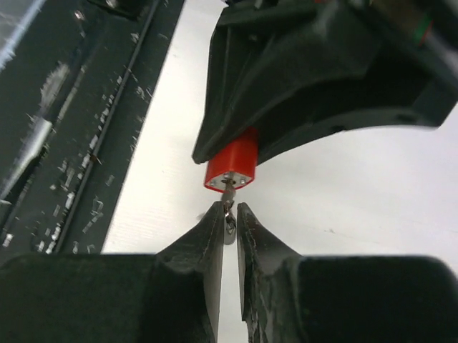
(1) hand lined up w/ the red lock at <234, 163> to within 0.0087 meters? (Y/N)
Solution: N
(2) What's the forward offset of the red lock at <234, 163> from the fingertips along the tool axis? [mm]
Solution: 15
